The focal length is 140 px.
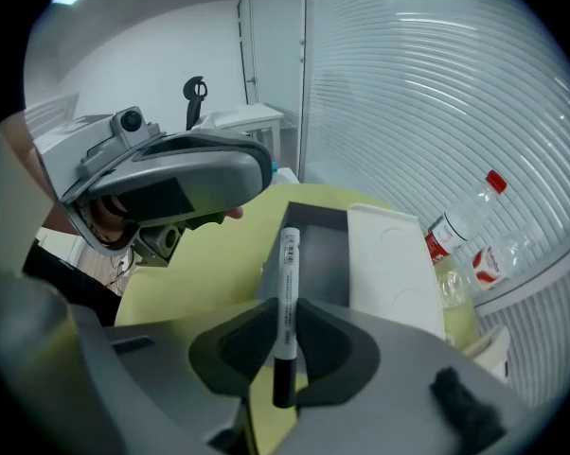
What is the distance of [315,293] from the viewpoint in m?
0.217

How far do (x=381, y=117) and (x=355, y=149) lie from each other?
0.173 meters

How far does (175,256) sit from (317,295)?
303 millimetres

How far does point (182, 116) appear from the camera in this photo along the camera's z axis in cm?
157.7

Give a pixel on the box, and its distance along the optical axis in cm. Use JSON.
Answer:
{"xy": [317, 253], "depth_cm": 26.3}

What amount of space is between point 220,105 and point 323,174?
2564mm

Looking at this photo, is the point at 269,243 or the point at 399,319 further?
the point at 269,243

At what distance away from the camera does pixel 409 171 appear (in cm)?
33.1

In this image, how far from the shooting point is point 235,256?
0.271 m

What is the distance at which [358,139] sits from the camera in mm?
470

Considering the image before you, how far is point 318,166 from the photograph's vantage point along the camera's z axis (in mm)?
823

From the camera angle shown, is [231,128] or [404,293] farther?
[231,128]

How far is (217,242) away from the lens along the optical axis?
0.958 ft

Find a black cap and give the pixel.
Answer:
(284, 383)

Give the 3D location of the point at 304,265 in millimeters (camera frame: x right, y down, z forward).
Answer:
(35, 68, 249)

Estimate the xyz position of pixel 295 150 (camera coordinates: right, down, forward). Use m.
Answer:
(0.079, -0.559, 0.964)

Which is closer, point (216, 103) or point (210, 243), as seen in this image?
point (210, 243)

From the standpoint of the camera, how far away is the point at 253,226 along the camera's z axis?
0.319 metres

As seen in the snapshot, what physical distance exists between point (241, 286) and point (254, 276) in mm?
28
